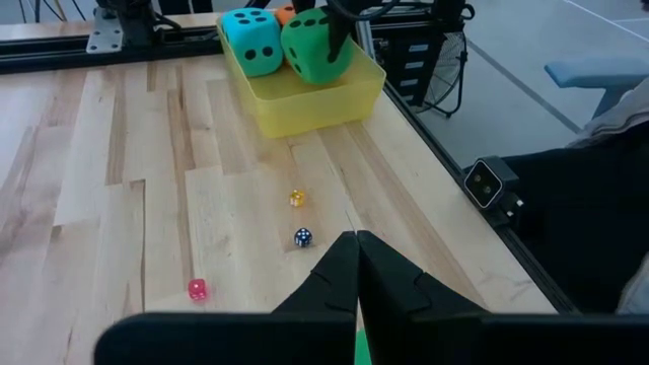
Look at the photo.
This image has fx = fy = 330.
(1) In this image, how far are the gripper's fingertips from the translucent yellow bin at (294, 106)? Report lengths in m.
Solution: 0.336 m
